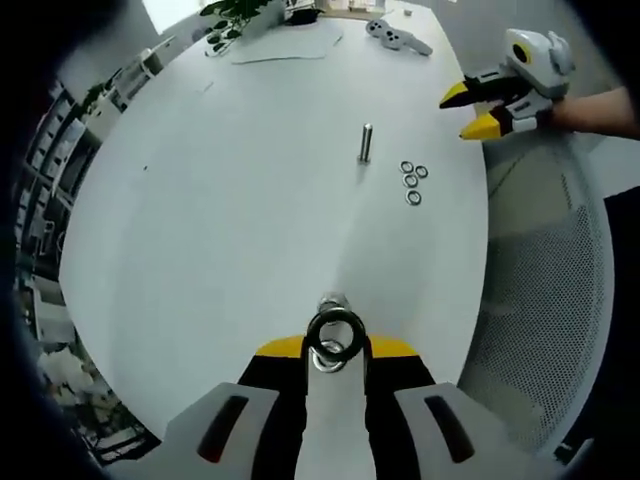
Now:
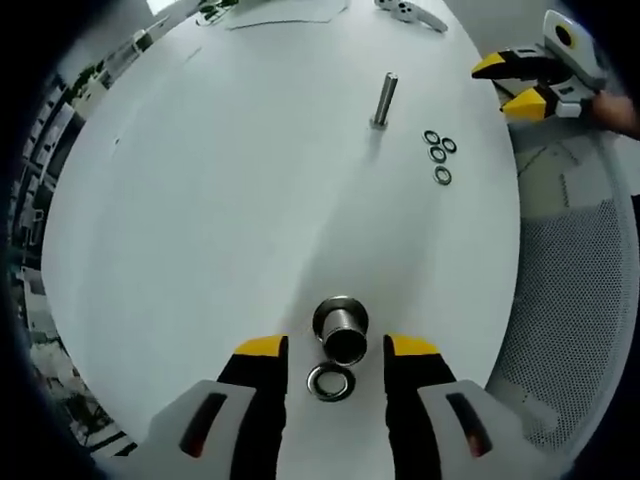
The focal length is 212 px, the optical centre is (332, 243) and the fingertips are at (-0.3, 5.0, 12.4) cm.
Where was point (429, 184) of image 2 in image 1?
[403, 206]
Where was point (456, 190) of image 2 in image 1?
[426, 209]
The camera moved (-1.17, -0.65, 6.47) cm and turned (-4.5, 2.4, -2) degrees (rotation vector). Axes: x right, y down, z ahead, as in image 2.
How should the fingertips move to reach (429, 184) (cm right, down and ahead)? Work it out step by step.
Same point in image 1: (403, 206)
Lens distortion: too large to triangulate
Estimated depth ~ 16.7 cm
Right of the camera ~ 8.5 cm
Down from the camera ~ -5.2 cm
From the fingertips = (right, down, depth) - fingertips = (8.5, -5.2, 16.7) - (-0.3, 5.0, 12.4) = (8.8, -10.2, 4.3) cm
Would closing now pinch that exact spot? no
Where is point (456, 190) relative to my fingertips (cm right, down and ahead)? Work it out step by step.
Same point in image 1: (426, 209)
Lens distortion: too large to triangulate
Estimated depth ~ 16.7 cm
Right of the camera ~ 11.4 cm
Down from the camera ~ -4.9 cm
From the fingertips = (right, down, depth) - fingertips = (11.4, -4.9, 16.7) - (-0.3, 5.0, 12.4) = (11.7, -9.9, 4.3) cm
Would closing now pinch that exact spot? no
